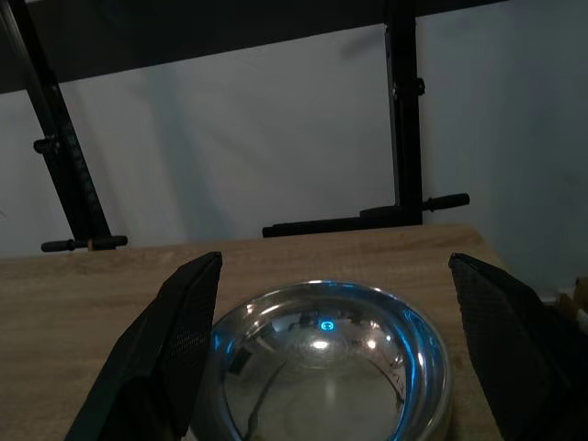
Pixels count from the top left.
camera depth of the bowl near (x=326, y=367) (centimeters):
27.6
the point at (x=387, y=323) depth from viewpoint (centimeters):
27.9
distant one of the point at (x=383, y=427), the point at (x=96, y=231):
point at (x=96, y=231)
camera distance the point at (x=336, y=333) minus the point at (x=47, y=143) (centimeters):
-52.1
